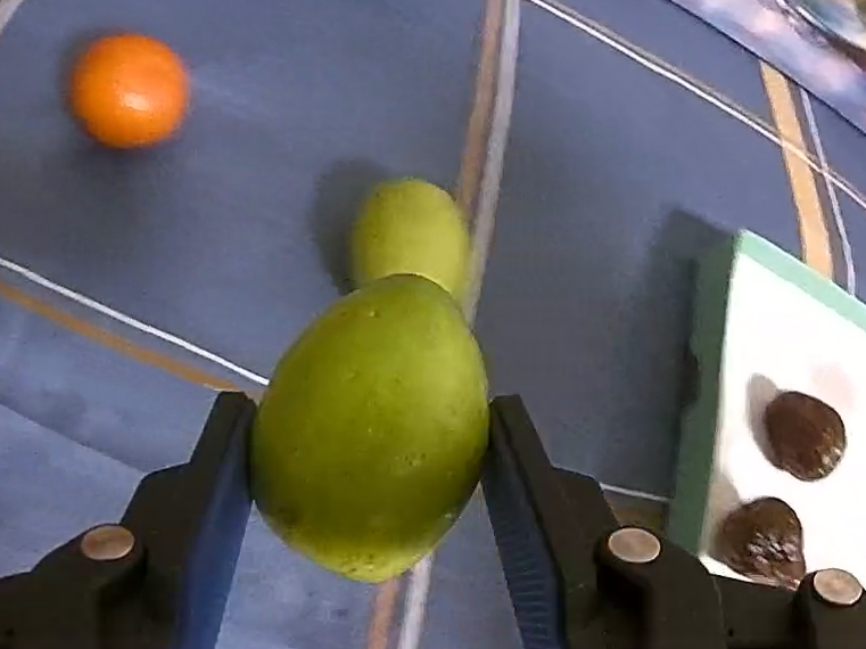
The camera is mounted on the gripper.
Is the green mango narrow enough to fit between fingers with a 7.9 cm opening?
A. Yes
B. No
A.
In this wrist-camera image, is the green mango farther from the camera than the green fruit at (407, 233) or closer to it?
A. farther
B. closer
B.
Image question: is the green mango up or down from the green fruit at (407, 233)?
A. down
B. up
A.
